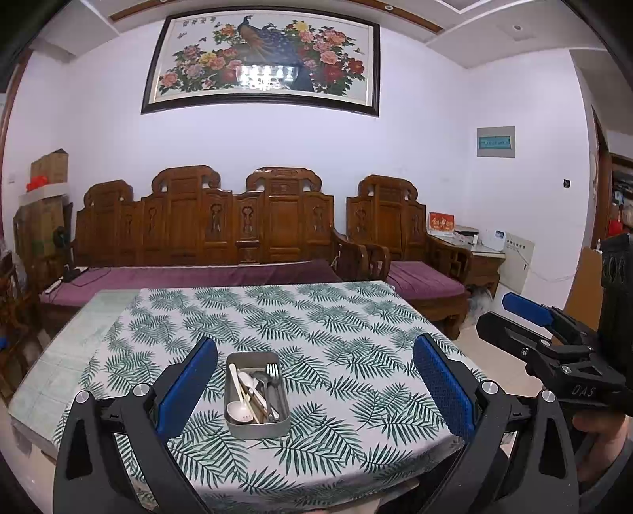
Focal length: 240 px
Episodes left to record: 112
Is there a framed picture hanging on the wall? Yes, a framed picture hangs on the wall.
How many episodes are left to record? There are 112 episodes left to record.
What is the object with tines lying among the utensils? It is a fork.
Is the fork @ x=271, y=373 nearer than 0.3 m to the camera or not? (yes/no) no
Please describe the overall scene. The scene shows a living area with white walls, carved wooden seating with purple cushions, and a large framed artwork. In the foreground, a table with a patterned covering holds a small container of utensils. Black gripper arms with blue pads extend into view from the lower part of the photo.
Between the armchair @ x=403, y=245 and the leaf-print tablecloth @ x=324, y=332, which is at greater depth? armchair
